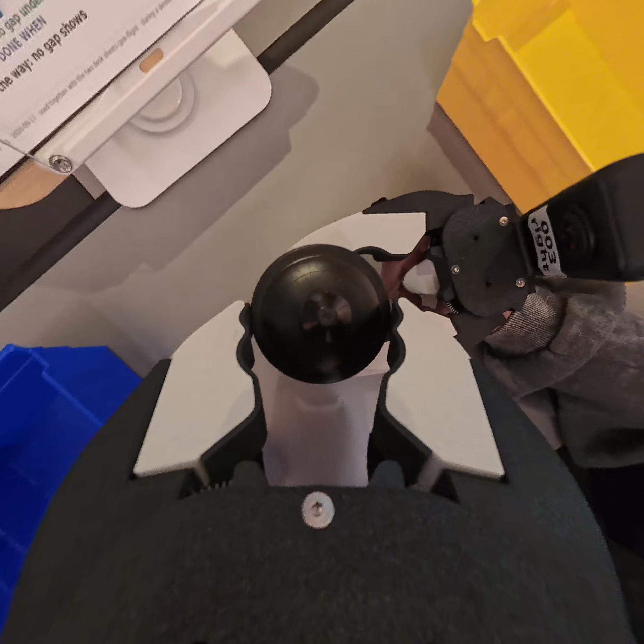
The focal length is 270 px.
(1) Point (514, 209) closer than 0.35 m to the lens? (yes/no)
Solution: yes
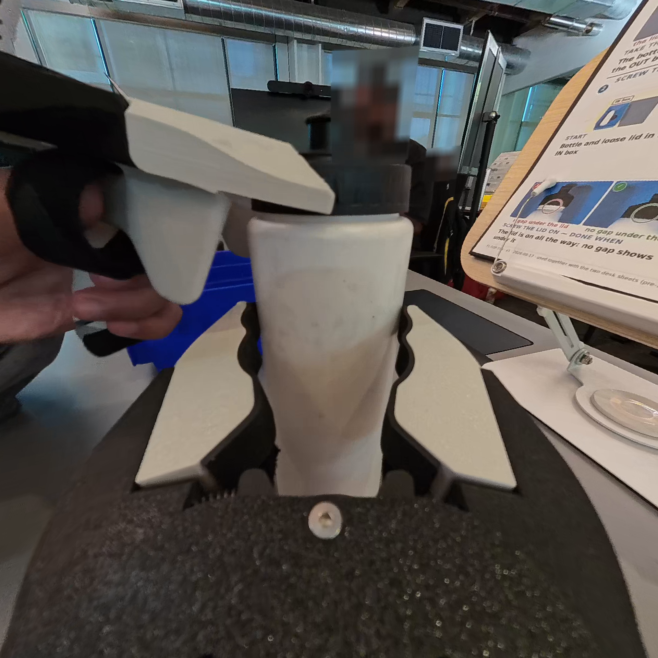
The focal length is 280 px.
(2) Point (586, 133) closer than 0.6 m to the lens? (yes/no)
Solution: yes
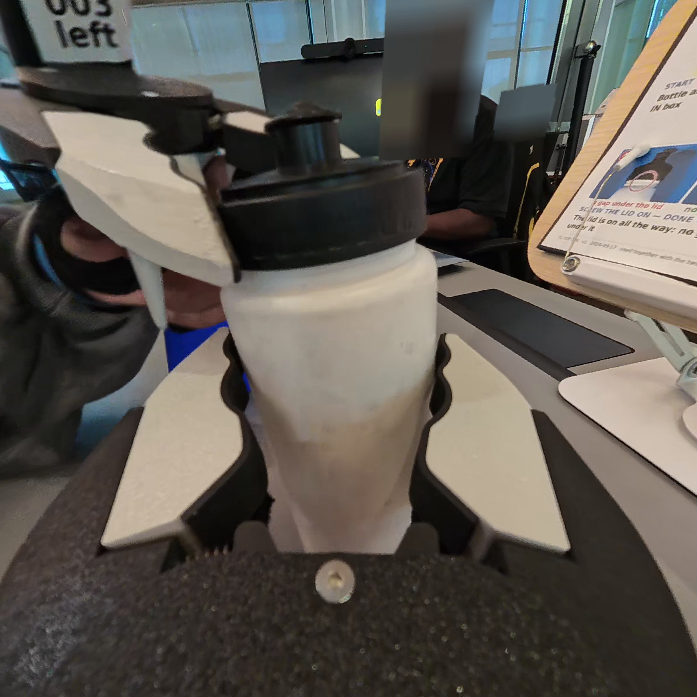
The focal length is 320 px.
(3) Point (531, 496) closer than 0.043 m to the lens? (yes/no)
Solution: no
